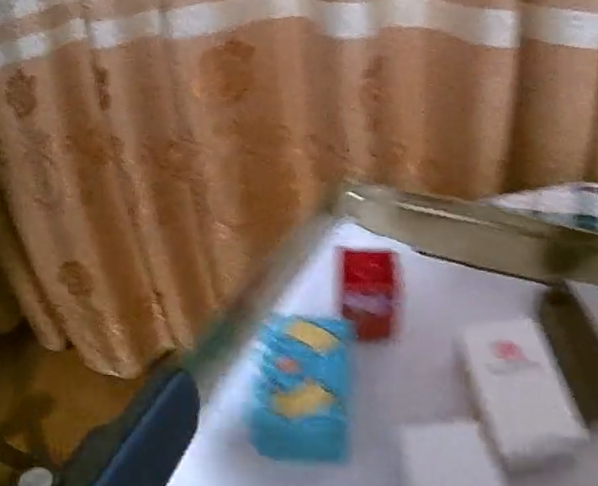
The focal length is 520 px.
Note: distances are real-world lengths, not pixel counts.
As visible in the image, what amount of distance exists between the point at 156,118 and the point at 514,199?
1.535 feet

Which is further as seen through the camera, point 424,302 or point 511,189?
point 511,189

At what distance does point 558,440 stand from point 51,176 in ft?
2.66

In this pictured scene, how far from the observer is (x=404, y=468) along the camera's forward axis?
7.53 inches

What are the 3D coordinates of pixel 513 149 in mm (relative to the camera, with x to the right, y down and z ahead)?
(210, -93, 470)

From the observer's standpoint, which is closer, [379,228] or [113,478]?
[113,478]

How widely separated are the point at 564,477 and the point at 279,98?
0.52 metres

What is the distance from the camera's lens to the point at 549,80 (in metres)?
0.41

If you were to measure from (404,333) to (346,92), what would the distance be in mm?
270

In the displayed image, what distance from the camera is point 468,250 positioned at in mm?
312

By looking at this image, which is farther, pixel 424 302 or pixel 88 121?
pixel 88 121

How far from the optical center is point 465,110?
462 mm

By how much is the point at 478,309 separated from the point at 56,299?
0.87m

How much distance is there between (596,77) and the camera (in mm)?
382

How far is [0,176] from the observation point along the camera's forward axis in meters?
0.79

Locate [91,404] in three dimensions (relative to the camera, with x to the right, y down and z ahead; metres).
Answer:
(-0.452, 0.336, 0.993)

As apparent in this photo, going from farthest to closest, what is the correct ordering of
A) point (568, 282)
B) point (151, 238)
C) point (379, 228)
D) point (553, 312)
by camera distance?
point (151, 238) > point (379, 228) > point (568, 282) > point (553, 312)

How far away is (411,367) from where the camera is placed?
10.01 inches

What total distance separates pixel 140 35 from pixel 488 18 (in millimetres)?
417

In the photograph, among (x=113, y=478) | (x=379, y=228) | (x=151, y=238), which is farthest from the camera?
(x=151, y=238)

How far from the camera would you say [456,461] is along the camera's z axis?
0.609ft

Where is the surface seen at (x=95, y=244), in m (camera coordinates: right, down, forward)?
(-0.357, 0.005, 0.849)

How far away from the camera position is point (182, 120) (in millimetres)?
577
